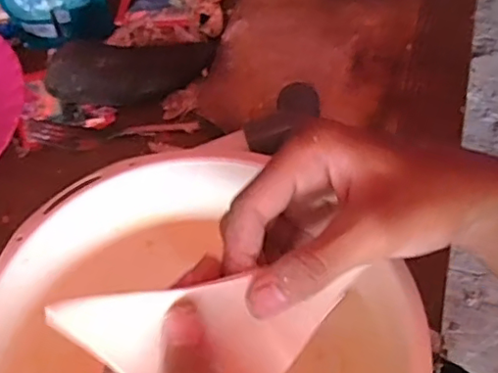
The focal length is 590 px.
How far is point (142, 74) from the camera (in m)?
0.465
